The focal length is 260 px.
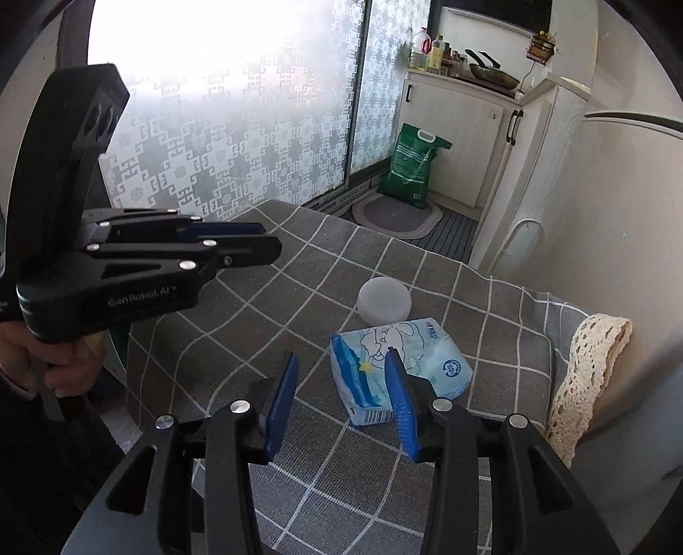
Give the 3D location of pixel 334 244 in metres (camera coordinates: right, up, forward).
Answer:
(-0.006, 0.038, 0.226)

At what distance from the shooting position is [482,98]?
34.18 inches

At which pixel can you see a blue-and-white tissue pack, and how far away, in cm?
[427,355], 14.6 cm

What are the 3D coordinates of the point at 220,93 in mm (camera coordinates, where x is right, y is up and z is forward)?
(-260, 421, 407)

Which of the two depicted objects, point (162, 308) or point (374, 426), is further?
point (374, 426)

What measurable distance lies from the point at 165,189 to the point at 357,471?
0.57m

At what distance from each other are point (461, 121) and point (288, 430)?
1.40 metres

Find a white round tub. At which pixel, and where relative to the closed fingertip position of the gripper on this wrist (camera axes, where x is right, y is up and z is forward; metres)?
(385, 300), offset (0.030, 0.028, 0.053)

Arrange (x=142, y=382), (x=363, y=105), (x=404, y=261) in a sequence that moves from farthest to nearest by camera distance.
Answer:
(x=363, y=105), (x=404, y=261), (x=142, y=382)

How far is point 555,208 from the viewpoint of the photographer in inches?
13.94

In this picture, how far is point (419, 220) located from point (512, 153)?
2.032ft

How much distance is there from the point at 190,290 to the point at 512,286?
23.3cm

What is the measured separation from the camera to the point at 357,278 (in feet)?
0.68

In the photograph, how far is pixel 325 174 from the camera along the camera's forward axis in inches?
36.59

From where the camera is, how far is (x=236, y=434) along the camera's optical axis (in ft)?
0.21

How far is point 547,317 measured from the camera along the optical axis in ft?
0.58

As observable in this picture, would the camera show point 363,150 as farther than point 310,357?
Yes

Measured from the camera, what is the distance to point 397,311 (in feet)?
0.58

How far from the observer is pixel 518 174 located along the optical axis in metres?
0.41
